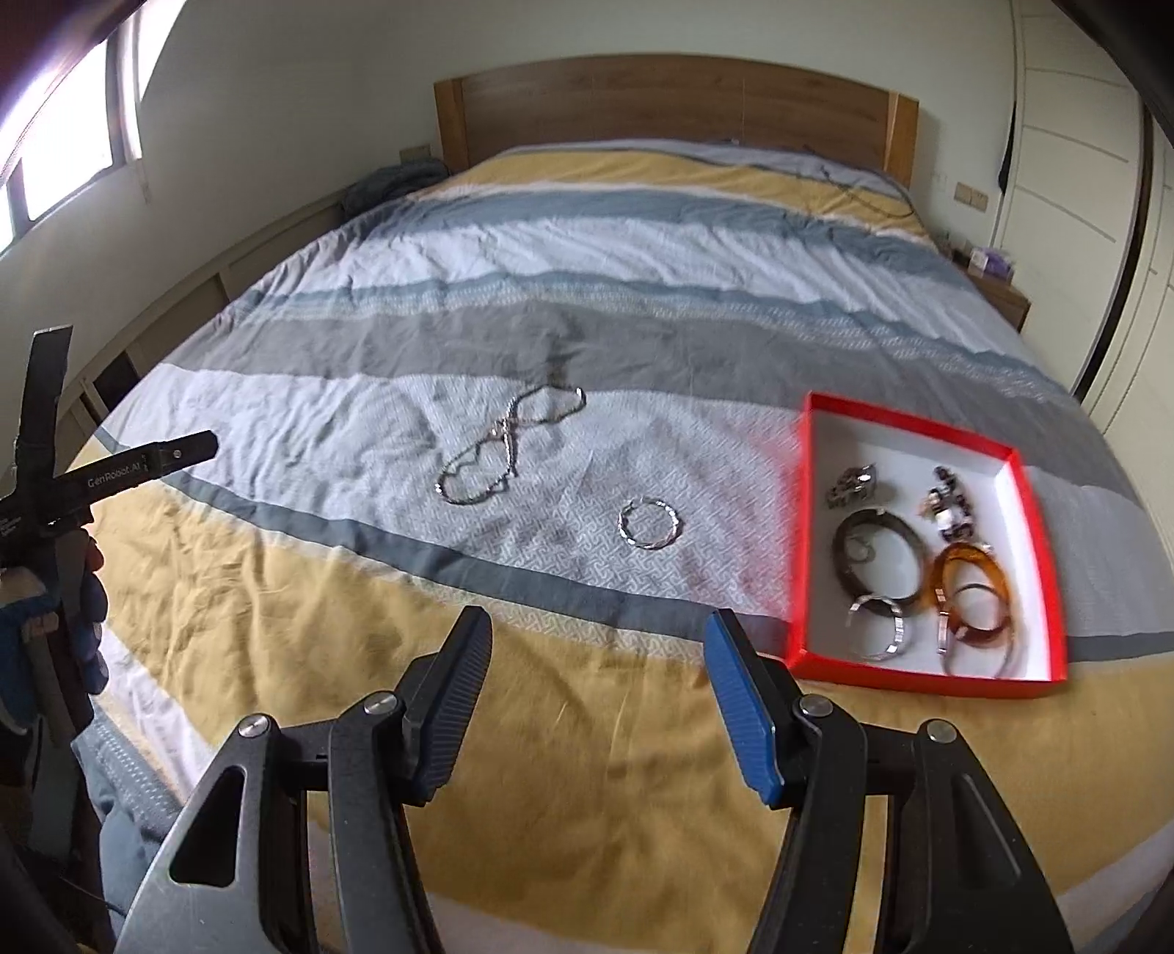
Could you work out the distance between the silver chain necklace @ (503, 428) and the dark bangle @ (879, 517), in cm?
Roughly 29.3cm
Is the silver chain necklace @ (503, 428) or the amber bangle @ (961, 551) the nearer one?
The amber bangle
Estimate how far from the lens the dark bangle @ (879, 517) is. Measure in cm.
Roughly 27.1cm
